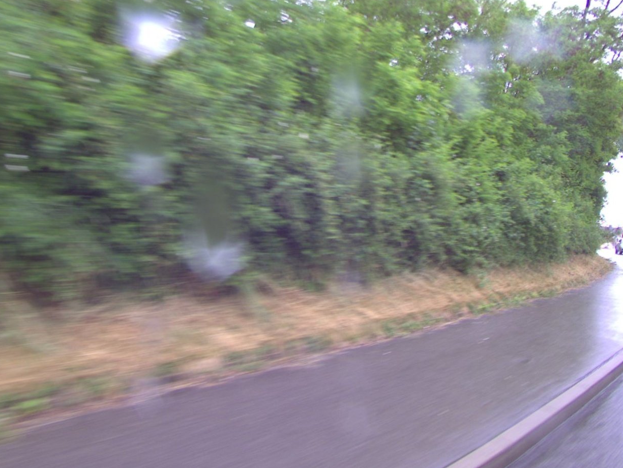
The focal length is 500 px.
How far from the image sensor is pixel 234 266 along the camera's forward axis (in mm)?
5798

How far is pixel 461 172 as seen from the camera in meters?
10.4

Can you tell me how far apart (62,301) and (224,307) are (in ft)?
5.83

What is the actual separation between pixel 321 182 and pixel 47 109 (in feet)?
11.6

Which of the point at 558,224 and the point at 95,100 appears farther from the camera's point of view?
the point at 558,224

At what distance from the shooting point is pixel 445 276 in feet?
32.2

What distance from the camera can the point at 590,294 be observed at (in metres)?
12.7

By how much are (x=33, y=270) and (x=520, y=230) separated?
38.2 feet

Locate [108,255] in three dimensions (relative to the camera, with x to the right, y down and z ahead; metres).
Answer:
(-2.08, 0.22, 5.00)

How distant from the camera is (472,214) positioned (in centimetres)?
1077

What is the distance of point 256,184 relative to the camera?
595 centimetres

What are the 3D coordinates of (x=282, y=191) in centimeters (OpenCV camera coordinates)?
(-39, -53, 659)

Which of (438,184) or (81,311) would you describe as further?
(438,184)

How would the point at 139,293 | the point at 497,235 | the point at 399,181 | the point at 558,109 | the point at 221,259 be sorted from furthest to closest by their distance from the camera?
the point at 558,109
the point at 497,235
the point at 399,181
the point at 221,259
the point at 139,293

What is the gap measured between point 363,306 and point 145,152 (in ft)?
11.9

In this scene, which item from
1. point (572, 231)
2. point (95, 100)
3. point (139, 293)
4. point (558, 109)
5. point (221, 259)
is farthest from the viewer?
point (558, 109)

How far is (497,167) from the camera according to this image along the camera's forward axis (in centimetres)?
1314

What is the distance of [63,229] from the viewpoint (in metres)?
4.49

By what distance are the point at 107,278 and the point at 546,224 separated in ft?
37.0

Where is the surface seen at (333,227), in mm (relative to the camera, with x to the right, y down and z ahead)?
(291, -85, 7087)

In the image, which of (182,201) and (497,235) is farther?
(497,235)

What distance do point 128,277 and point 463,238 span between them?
289 inches

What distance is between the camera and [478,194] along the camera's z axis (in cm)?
1110
